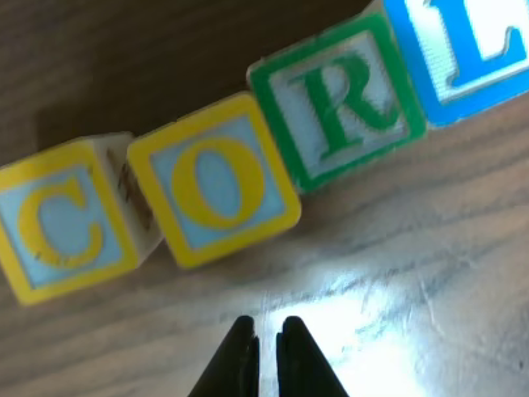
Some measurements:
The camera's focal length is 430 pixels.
(1) From the camera's viewpoint, should the green block at (331,85) be moved right or left to close the sideways gap to the yellow-edged block at (206,164)?
Solution: Left
(2) If a laser dot intended for the yellow-edged block at (206,164) fell on the green block at (331,85), would the dot be off to the right or left of where it should be?
Solution: Right
